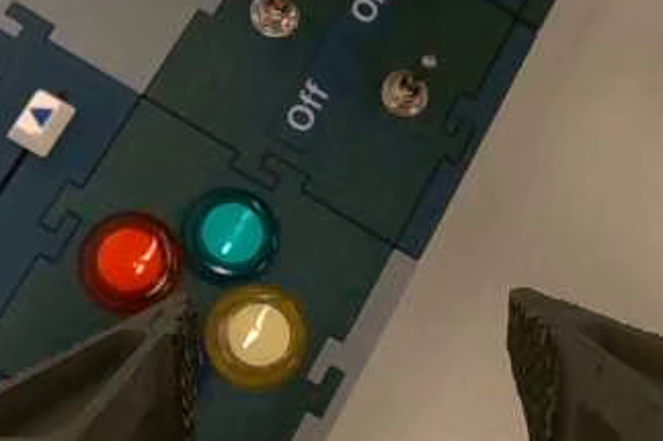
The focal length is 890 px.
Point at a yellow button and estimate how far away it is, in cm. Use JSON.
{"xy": [255, 335], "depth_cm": 27.8}
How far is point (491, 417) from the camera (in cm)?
38.6
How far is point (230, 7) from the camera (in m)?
0.31
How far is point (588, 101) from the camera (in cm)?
42.2
